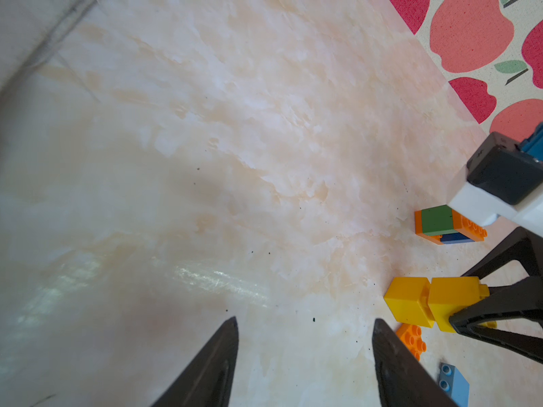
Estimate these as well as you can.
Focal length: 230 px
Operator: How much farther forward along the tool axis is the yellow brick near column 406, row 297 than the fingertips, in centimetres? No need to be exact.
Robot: 10
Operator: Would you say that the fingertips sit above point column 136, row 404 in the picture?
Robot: yes
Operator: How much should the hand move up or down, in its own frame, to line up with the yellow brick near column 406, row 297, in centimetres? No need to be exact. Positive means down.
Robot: +9
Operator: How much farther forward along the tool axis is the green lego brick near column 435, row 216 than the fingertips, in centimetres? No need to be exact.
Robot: 19
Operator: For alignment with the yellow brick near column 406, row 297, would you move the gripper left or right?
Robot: right
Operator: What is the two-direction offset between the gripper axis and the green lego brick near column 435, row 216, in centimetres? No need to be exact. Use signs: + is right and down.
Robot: +17, +7
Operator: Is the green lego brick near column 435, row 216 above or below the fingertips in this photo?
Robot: above
